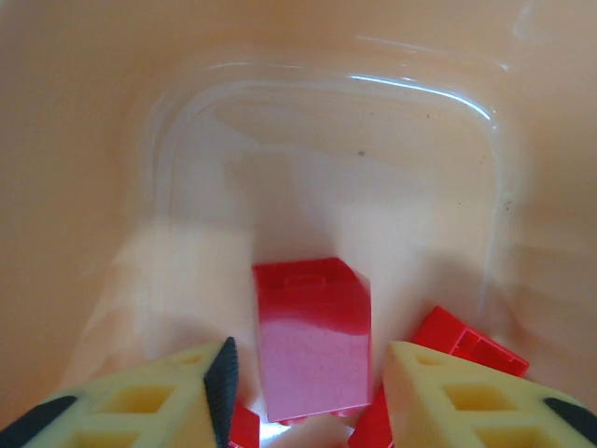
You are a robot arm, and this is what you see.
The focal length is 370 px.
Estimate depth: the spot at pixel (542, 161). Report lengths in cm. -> 12.4 centimetres
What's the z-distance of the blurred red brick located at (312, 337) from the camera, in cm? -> 10.0 centimetres
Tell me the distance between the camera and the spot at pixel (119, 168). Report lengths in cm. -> 11.1 centimetres
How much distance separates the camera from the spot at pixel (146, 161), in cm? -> 11.0 centimetres
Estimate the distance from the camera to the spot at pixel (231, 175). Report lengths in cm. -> 12.0 centimetres
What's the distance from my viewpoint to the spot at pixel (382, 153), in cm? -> 12.7 centimetres
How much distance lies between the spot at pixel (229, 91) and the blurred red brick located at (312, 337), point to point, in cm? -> 7.9 centimetres
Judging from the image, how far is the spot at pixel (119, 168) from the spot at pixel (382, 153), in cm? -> 8.5 centimetres
